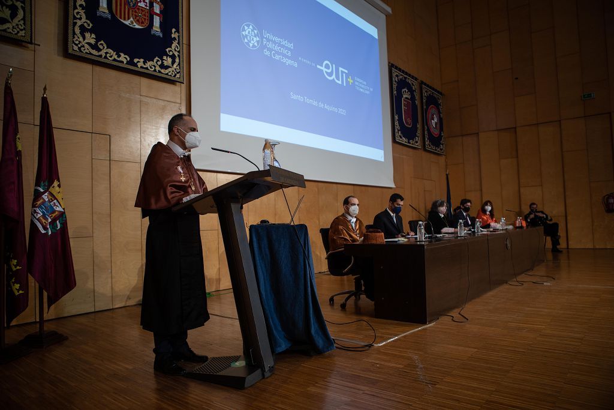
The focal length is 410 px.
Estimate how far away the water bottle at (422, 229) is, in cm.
357.0
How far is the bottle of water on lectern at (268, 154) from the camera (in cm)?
209.0
